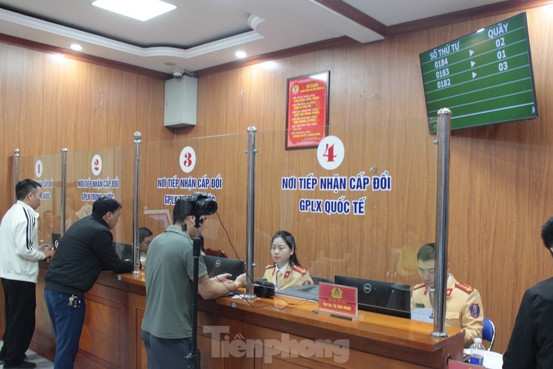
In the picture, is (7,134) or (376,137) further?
(7,134)

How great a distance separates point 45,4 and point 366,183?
343 centimetres

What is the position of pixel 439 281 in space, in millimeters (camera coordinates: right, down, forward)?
(665, 397, 1940)

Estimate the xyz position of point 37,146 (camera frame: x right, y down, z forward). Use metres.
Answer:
(-2.41, -0.38, 4.82)

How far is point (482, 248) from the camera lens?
11.5 feet

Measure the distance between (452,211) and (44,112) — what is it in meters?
4.02

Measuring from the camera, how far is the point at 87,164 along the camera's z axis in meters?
3.88

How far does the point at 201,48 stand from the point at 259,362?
11.8ft

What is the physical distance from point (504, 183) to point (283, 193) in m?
1.81

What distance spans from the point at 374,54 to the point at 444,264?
8.81ft

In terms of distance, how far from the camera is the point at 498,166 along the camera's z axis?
344 centimetres

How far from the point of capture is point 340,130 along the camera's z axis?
2.28 meters

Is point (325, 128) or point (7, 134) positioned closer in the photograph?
point (325, 128)

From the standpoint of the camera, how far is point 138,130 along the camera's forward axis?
18.4 ft

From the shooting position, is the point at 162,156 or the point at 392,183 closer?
the point at 392,183

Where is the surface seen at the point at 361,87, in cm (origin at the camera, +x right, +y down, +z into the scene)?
(76, -87, 427)

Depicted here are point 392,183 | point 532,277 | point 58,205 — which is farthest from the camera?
point 58,205

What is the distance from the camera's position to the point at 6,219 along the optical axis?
11.9 ft

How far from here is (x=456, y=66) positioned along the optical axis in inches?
134

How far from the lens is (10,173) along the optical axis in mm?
4605

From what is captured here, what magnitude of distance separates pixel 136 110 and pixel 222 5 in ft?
7.00

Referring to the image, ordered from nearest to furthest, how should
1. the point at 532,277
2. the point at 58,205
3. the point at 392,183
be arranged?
the point at 392,183
the point at 532,277
the point at 58,205

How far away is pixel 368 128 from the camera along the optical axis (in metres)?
2.19
